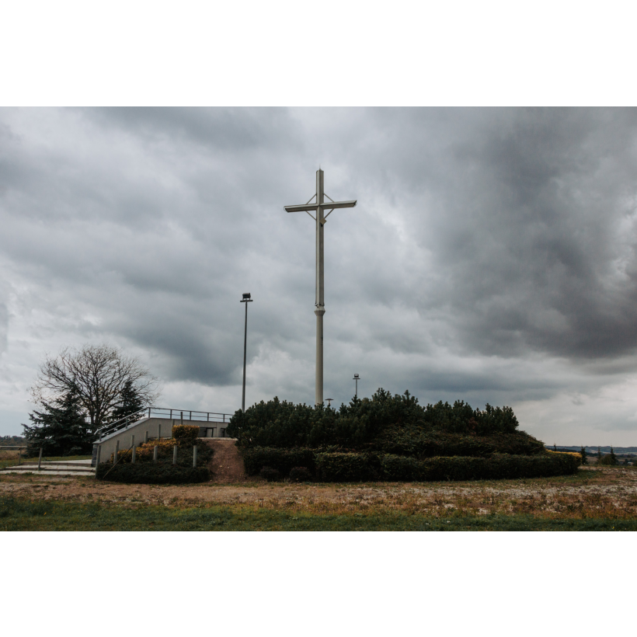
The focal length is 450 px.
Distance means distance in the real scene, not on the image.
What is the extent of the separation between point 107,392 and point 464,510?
1189 inches

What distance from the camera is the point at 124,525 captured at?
8992 millimetres

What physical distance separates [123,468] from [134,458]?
6.63 feet

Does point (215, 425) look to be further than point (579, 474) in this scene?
Yes

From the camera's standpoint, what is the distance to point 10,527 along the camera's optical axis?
909cm

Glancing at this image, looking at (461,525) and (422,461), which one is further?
(422,461)

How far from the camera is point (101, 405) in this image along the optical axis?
32.9m

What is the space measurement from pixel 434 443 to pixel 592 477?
19.7 ft

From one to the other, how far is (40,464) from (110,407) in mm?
11141

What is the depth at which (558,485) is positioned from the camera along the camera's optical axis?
1432 centimetres

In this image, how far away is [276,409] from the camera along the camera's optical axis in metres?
20.8

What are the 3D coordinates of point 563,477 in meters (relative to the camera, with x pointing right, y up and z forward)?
(9.24, -5.99, 16.86)

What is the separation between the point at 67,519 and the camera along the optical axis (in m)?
9.77

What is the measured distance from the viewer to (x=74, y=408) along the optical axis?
30.6m

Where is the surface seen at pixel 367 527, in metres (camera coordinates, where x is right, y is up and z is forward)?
(0.93, -3.96, 8.47)

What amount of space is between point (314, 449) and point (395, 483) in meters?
3.69

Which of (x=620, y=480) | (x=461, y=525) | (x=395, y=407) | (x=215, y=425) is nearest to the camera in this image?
(x=461, y=525)

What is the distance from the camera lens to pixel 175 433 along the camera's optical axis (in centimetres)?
2269

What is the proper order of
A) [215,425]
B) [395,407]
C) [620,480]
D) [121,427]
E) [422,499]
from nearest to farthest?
[422,499]
[620,480]
[395,407]
[121,427]
[215,425]

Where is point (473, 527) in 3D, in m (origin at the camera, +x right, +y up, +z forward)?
(2.90, -3.92, 8.38)

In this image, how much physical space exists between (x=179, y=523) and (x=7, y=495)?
753 centimetres

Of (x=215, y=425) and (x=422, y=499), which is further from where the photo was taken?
(x=215, y=425)

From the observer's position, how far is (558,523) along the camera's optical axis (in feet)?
28.1
